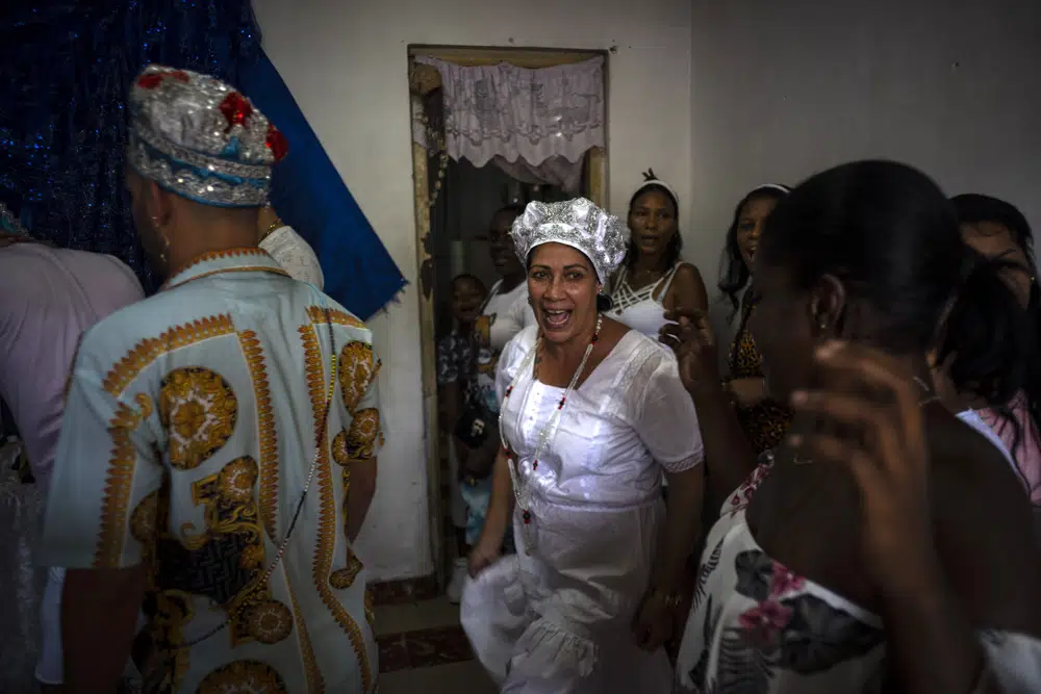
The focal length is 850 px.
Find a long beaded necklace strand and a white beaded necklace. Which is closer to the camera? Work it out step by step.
Long beaded necklace strand: at (304, 494), depth ~ 139.7 cm
White beaded necklace: at (542, 436), depth ~ 182.6 cm
Depths: 139.7 < 182.6
Closer: long beaded necklace strand
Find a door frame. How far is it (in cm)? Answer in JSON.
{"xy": [425, 257], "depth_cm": 294.8}
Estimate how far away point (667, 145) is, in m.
3.095
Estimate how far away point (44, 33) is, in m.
2.392
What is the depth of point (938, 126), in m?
1.987
